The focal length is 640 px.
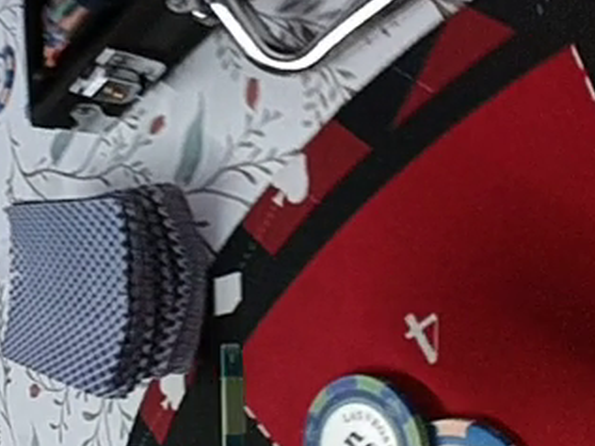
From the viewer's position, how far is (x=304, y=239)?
0.175m

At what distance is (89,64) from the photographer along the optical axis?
0.200m

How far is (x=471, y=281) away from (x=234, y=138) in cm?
9.2

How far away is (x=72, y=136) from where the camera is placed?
26.9 centimetres

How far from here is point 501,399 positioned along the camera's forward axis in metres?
0.134

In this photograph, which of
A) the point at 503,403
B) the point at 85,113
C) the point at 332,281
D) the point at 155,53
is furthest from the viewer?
the point at 85,113

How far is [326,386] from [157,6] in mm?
122

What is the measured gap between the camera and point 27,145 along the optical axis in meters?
0.301

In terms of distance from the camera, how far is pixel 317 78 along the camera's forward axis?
17.9 cm

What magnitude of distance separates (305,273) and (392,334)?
0.031 meters

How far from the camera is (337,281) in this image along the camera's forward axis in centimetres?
16.7

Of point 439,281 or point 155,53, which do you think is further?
point 155,53

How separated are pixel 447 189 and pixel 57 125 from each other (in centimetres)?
15.4

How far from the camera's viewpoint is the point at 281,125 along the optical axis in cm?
18.6

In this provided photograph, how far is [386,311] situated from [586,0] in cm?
8.6

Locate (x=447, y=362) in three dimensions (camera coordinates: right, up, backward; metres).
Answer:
(0.035, -0.032, -0.144)

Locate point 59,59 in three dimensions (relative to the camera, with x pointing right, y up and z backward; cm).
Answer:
(-8.3, 5.7, -20.9)

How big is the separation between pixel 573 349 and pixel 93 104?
18.1cm

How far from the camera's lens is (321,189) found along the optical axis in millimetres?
173

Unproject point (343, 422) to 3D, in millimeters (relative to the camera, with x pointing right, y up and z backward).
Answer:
(12, -51, -158)

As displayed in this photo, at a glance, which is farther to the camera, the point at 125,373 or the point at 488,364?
the point at 125,373

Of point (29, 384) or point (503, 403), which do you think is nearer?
point (503, 403)

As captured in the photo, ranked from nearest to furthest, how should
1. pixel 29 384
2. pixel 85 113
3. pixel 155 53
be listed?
pixel 155 53
pixel 85 113
pixel 29 384
